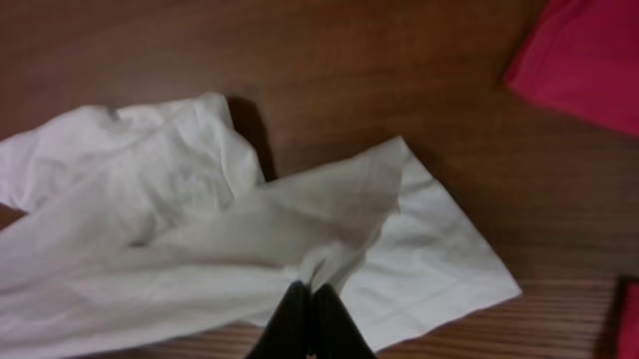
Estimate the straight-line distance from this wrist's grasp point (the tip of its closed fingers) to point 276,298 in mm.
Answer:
201

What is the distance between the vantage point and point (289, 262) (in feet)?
0.892

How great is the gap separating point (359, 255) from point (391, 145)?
0.093m

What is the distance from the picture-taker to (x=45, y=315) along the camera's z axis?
0.338 m

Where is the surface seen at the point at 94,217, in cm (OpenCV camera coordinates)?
(-22.5, 4.0, 32.5)

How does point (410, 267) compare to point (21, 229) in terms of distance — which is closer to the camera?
point (410, 267)

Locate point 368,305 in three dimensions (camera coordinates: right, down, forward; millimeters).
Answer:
(43, 105, 266)

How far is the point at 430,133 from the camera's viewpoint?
0.257m

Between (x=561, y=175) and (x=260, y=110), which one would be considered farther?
(x=260, y=110)

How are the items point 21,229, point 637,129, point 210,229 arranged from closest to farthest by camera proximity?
point 637,129 → point 210,229 → point 21,229

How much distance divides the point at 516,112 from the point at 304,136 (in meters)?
0.168

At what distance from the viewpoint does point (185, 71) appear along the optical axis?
1.056 feet

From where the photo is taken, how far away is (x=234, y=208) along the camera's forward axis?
0.967 feet

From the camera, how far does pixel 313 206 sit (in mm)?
275

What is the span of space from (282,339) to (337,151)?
0.741ft

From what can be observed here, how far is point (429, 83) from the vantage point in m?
0.257

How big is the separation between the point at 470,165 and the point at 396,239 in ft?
0.267

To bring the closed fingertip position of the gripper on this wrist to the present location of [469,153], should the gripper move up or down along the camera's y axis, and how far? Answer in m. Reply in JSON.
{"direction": "up", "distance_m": 0.055}

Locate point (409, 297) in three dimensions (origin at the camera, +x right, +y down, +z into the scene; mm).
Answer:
(74, 95, 258)

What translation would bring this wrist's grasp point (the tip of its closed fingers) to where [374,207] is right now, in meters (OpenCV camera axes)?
(0.047, -0.011, 0.167)

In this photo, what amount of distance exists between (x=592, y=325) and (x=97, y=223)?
43.2 cm

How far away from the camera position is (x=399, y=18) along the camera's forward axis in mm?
264

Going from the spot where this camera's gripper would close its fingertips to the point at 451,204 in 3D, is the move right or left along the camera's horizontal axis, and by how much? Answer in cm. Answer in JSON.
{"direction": "right", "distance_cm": 10.4}

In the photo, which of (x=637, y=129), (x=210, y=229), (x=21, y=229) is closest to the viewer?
(x=637, y=129)

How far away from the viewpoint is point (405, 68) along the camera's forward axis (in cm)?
26.2

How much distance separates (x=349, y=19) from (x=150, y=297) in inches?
12.43

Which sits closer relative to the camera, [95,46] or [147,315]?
[147,315]
